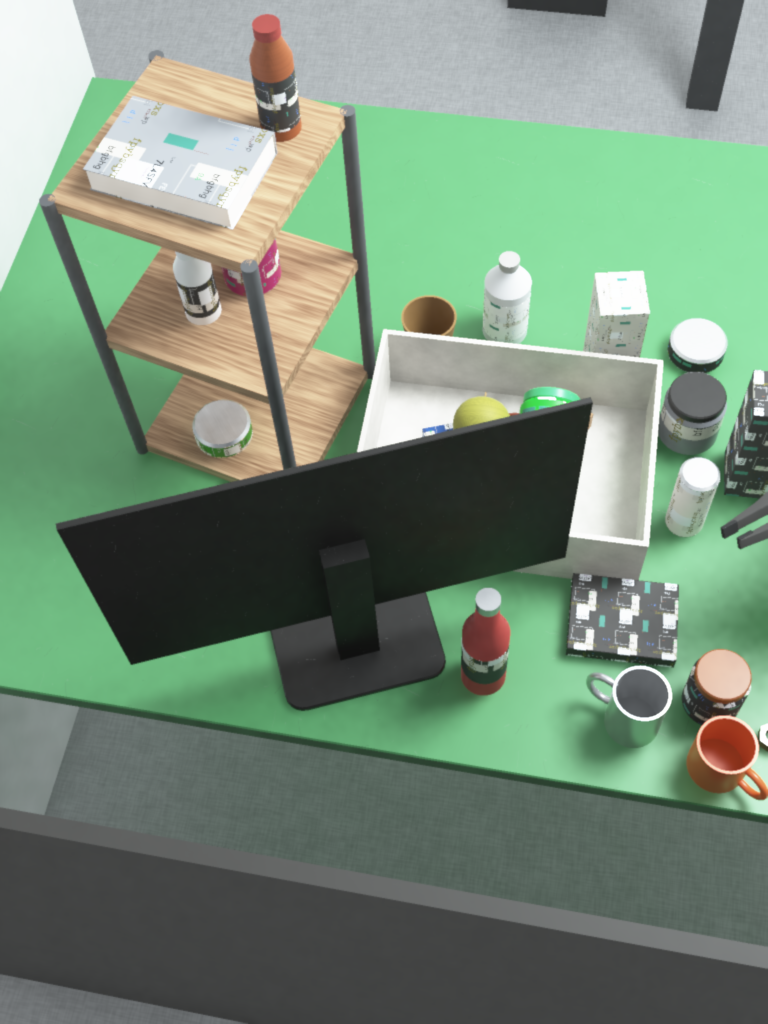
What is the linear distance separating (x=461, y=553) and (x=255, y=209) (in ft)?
1.593

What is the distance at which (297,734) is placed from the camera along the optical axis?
166.3 cm

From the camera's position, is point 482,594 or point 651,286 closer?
point 482,594

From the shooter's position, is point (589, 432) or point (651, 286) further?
point (651, 286)

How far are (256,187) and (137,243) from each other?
28.22 inches

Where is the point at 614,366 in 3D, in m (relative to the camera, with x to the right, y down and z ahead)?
(0.328, -0.207, 1.808)

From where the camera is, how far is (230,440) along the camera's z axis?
1.833m

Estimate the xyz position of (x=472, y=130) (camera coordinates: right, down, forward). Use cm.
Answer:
(15.3, -65.8, 219.2)

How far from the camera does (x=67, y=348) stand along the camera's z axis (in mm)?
1994

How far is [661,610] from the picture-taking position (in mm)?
1702

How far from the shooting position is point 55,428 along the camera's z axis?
1920 millimetres

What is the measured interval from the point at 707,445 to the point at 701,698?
1.369 ft

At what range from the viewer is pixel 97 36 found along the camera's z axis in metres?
3.750

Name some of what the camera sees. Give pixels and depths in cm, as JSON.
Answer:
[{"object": "mug", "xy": [637, 700], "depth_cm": 166.3}]

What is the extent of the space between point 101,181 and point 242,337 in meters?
0.298

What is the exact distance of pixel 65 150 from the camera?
220.9 centimetres

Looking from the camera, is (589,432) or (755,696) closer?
(755,696)

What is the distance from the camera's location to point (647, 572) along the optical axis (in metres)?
1.759
